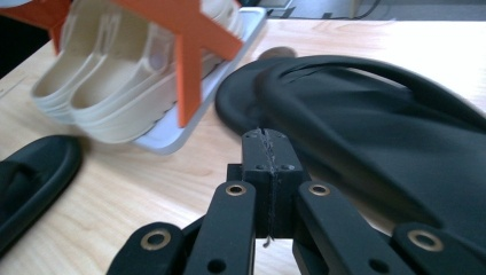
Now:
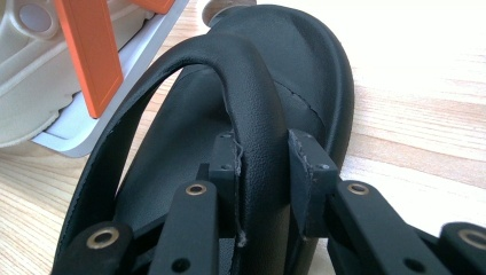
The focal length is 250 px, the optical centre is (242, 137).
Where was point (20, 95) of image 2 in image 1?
[137, 108]
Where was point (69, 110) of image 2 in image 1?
[161, 122]
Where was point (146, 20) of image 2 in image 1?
[216, 64]
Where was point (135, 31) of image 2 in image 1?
[209, 71]
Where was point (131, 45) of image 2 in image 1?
[205, 80]
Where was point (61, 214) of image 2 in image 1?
[154, 192]
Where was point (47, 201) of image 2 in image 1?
[143, 182]
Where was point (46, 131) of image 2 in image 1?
[145, 134]
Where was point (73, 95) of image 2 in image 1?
[164, 112]
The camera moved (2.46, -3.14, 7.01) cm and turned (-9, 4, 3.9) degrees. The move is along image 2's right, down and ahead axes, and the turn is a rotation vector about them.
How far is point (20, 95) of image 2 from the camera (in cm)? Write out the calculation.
Match in image 1: (137, 108)
Lens distortion: small
Without the rotation = (137, 108) rotated by (9, -4, -3.9) degrees = (109, 74)
Parallax in x = 109 - 20 = 89 px
Pixels from centre = 109 - 242 = -133 px
Depth = (focal length * move right - pixels from centre * move ahead) / parallax = (250 * 2.46 - (-133) * 7.01) / 89 = (615 - (-932.33)) / 89 = 1547.33 / 89 = 17.4 cm
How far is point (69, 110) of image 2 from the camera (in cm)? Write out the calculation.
Match in image 1: (161, 122)
Lens distortion: small
Without the rotation = (161, 122) rotated by (9, -4, -3.9) degrees = (137, 87)
Parallax in x = 137 - 69 = 68 px
Pixels from centre = 137 - 242 = -105 px
Depth = (focal length * move right - pixels from centre * move ahead) / parallax = (250 * 2.46 - (-105) * 7.01) / 68 = (615 - (-736.05)) / 68 = 1351.05 / 68 = 19.9 cm
